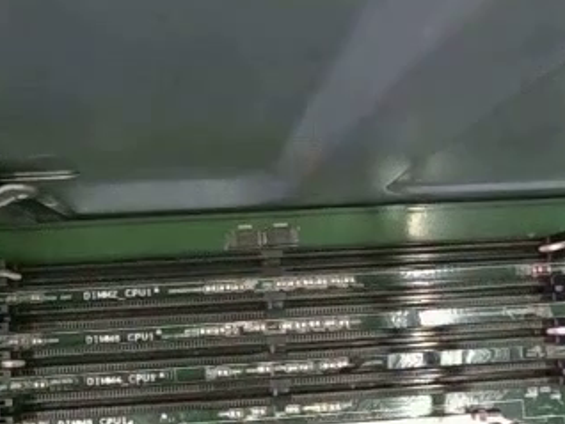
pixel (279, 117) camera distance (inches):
4.7
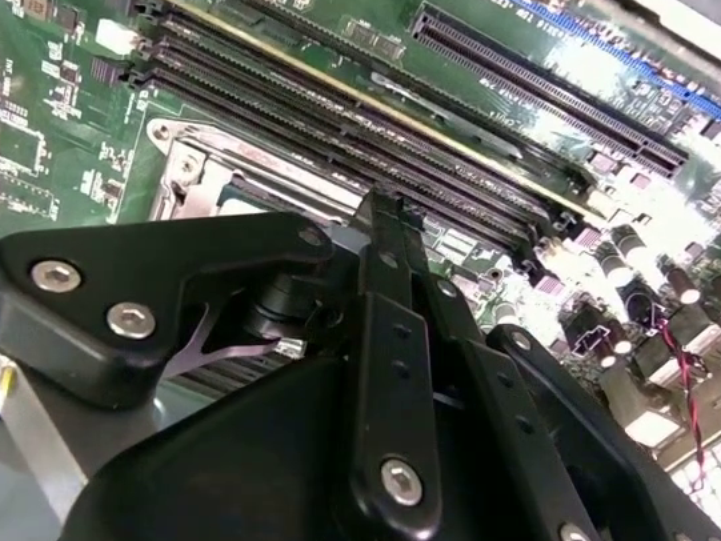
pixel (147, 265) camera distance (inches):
3.2
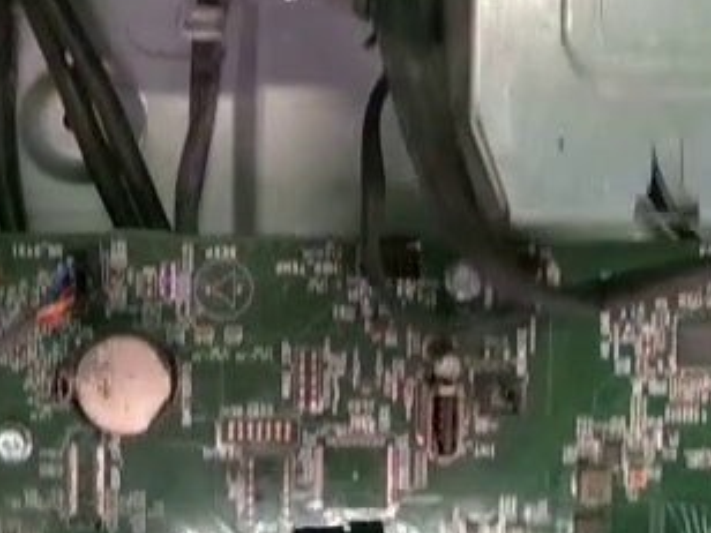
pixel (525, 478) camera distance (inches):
8.0
